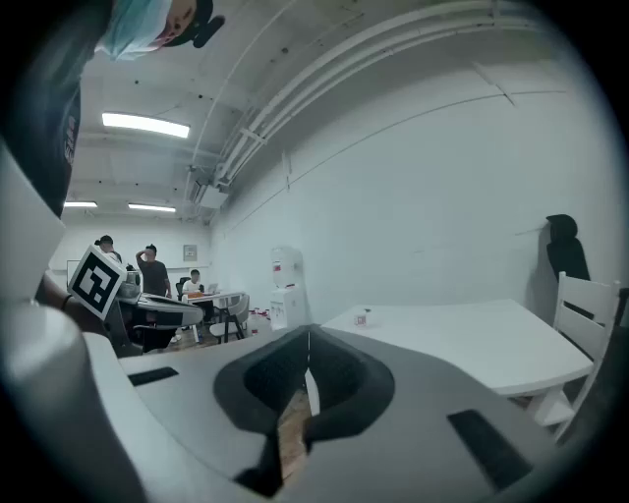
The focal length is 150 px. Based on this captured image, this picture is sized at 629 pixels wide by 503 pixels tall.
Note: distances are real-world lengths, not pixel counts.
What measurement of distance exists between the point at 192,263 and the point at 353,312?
16.562 ft

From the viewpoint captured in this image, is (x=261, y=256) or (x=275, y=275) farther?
(x=261, y=256)

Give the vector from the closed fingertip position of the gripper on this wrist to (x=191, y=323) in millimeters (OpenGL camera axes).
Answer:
(-179, -55, -73)

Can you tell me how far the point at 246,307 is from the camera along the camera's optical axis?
1.607 meters

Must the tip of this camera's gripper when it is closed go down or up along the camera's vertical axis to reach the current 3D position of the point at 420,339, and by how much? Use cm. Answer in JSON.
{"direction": "down", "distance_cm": 23.0}

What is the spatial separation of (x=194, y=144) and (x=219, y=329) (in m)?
2.984

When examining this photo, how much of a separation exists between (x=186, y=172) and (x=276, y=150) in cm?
210.8

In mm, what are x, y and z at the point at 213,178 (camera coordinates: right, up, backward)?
(-1887, 1452, -2372)

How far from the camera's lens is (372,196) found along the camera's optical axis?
3.592 feet

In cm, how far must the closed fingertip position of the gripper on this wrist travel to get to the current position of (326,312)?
138.6

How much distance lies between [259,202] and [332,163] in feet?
4.449

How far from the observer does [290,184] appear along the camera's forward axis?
1.741m

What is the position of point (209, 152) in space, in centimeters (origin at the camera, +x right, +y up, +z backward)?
(-192.2, 190.2, -214.9)

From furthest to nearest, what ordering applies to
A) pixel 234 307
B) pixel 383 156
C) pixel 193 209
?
pixel 193 209 → pixel 234 307 → pixel 383 156

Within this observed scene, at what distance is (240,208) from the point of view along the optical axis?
2734 mm

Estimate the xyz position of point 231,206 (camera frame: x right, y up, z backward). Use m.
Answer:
(-1.838, 1.073, -3.068)

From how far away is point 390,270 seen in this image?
3.321 ft

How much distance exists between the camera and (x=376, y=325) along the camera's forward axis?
0.574 m

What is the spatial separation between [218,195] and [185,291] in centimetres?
219.6

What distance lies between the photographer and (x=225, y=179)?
2285 millimetres

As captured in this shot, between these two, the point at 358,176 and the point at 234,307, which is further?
the point at 234,307

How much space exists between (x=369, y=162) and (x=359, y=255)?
2.625 feet

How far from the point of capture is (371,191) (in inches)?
43.22

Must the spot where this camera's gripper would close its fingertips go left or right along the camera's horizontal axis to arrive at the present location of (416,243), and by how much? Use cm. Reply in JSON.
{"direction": "right", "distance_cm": 71.9}

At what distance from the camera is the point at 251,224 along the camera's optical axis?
238.9 cm

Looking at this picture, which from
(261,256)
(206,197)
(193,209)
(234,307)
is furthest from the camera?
(193,209)

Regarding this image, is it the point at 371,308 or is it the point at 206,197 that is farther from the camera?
the point at 206,197
